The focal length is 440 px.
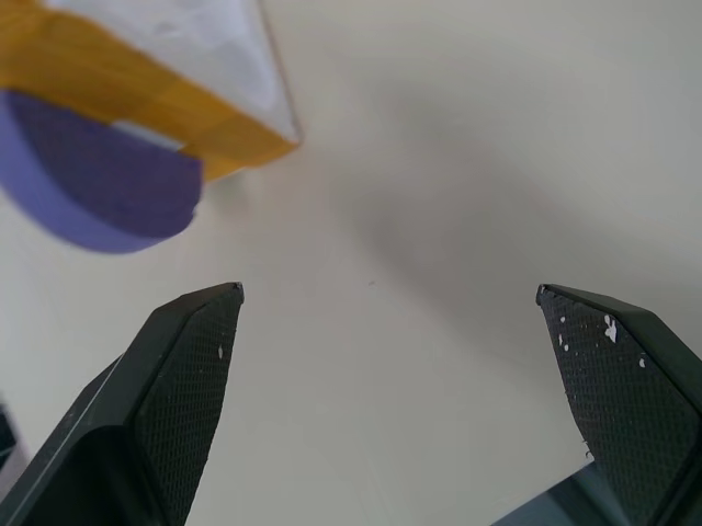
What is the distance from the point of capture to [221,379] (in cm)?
8.8

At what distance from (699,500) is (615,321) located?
28mm

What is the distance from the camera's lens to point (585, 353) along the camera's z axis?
0.084 m

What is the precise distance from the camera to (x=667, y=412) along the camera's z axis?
63 mm

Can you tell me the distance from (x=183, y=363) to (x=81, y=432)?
0.056ft

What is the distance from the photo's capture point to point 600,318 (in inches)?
3.14

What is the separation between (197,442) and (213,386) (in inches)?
0.45

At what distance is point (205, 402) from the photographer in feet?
0.258

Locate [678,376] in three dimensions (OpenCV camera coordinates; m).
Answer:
(0.048, 0.017, 0.063)

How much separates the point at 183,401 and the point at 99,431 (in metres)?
0.014

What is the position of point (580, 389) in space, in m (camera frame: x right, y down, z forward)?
(0.046, 0.025, 0.086)

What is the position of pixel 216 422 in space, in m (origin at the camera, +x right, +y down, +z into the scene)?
(-0.026, 0.031, 0.084)

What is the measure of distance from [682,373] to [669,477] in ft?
0.050

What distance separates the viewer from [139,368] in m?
0.063

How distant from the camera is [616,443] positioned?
0.074 meters

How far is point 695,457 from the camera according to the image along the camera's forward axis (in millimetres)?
58

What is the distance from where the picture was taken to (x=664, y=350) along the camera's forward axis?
0.068m
